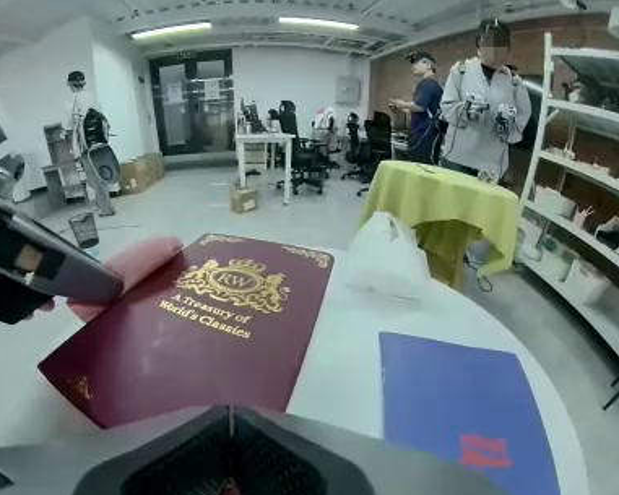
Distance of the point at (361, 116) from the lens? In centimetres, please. 542.4 cm
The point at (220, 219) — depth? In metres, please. 2.234 m
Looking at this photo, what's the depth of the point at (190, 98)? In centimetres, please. 449.7 cm
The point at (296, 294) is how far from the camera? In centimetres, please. 15.4 cm
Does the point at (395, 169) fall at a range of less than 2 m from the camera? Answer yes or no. yes
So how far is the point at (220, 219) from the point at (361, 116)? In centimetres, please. 459.9 cm
